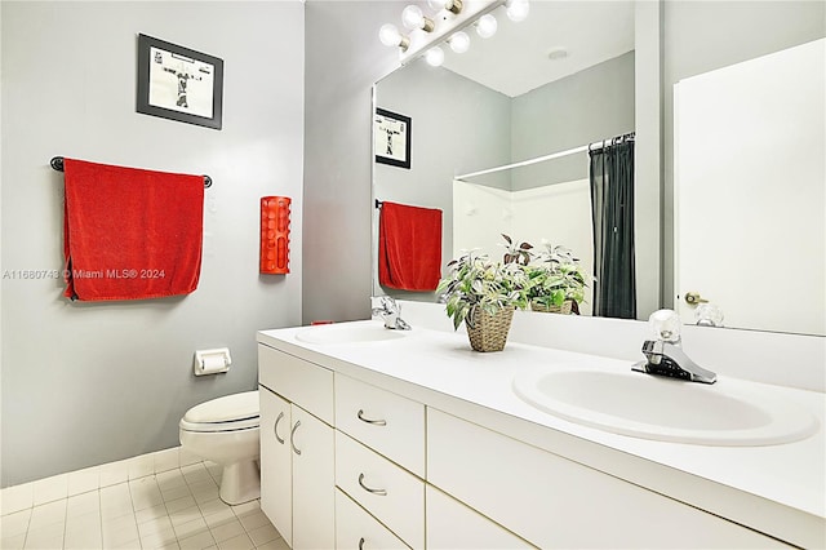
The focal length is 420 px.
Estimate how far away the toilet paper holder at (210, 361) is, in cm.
220.1
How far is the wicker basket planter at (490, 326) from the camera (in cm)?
124.1
